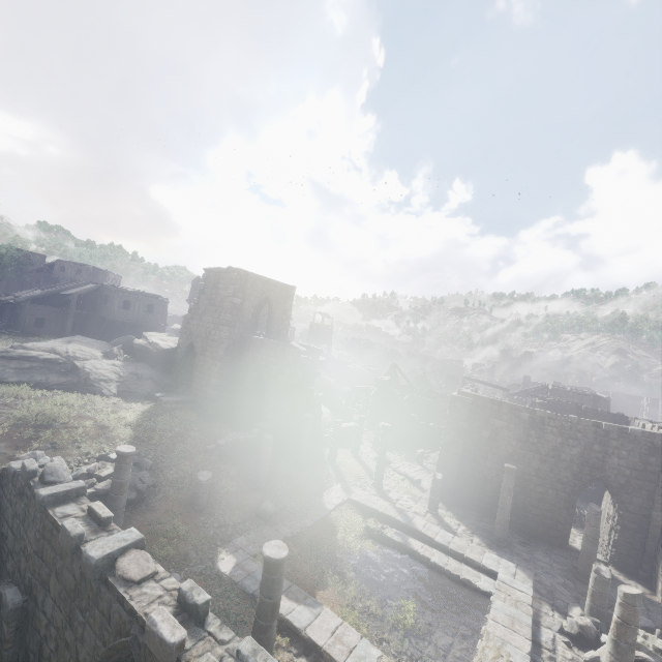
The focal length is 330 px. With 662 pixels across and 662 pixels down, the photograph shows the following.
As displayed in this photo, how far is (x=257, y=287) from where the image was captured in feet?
80.7

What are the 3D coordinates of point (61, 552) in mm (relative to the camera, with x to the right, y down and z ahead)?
(-4958, 4082, 6090)

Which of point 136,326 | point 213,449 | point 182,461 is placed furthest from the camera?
point 136,326

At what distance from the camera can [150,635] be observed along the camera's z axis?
432 centimetres

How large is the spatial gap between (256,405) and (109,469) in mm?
12639

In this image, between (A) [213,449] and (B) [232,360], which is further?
(B) [232,360]

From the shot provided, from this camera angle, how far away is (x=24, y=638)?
21.5 ft

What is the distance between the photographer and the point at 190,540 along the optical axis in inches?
482

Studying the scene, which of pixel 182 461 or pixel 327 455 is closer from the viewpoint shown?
pixel 182 461

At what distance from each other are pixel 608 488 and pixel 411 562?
11220 millimetres

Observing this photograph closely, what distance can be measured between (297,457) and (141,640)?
670 inches

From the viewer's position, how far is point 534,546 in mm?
17156

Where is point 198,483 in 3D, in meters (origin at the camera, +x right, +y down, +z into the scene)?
(-5.55, 6.37, 13.82)

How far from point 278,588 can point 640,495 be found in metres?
18.8

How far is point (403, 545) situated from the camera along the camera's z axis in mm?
15523

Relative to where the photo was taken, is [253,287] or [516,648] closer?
[516,648]

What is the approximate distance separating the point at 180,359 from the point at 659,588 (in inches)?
1177

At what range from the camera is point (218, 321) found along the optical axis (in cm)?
2372

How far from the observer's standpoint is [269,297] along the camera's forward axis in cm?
2562

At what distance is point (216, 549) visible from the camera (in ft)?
40.3

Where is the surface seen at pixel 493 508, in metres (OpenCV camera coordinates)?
(9.60, 10.45, 19.50)

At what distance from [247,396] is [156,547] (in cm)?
1178

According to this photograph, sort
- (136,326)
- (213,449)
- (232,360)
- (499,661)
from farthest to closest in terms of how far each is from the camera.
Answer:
(136,326) → (232,360) → (213,449) → (499,661)
